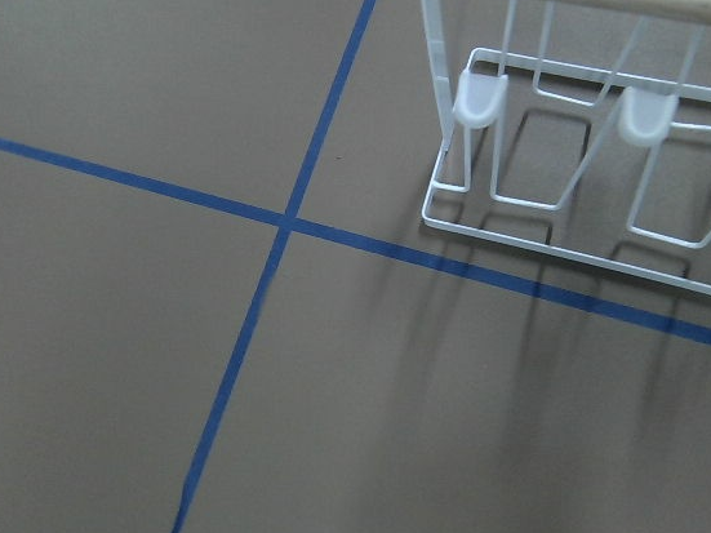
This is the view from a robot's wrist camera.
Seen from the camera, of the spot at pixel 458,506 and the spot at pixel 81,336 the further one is the spot at pixel 81,336.
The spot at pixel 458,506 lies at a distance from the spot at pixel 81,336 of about 29.6 cm.
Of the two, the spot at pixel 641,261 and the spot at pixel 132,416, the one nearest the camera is the spot at pixel 641,261.
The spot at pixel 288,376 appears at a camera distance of 40.8 cm.
